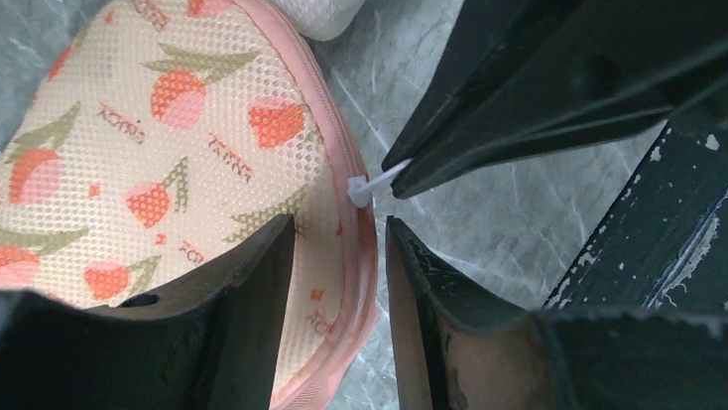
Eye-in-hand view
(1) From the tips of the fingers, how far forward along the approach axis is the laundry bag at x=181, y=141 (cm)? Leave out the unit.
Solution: 3.2
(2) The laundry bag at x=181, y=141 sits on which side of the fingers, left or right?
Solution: left
